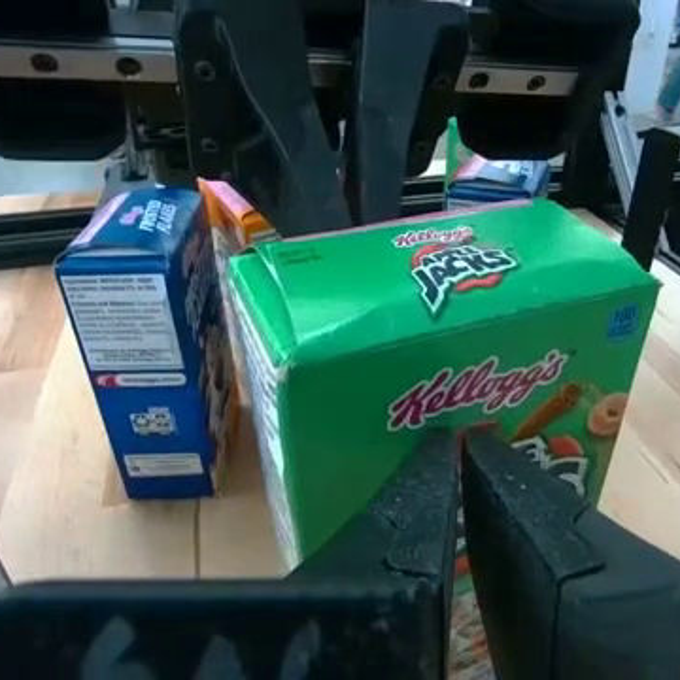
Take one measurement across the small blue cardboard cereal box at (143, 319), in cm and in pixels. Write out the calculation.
True size ≈ 13.4 cm
Edges: (124, 193), (171, 497)
Size in the image = √((171 - 124)² + (497 - 193)²) = 308 px
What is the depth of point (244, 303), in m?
0.103
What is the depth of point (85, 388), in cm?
34.9
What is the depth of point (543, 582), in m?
0.061
